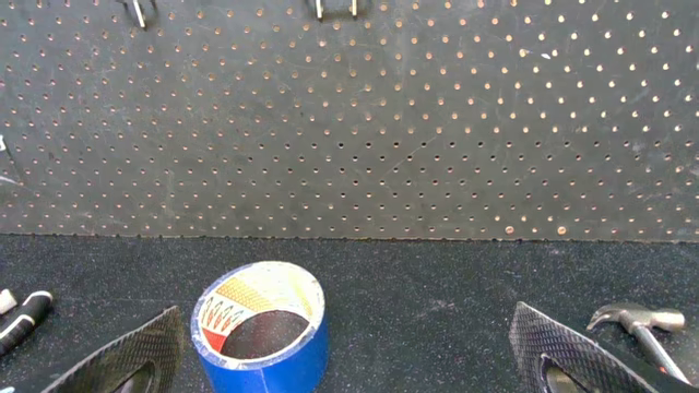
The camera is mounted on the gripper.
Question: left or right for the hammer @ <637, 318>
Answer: right

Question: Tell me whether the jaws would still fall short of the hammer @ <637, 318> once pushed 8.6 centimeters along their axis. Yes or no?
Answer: yes

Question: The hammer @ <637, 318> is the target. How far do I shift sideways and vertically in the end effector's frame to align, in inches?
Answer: Move 8.5 inches right and 5.1 inches down.

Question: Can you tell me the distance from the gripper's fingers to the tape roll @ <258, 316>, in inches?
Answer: My estimate: 8.7 inches.

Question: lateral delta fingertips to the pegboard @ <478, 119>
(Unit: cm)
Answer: 11.2 centimeters right, approximately.

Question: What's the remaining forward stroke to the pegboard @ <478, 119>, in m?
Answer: Something like 0.242 meters.

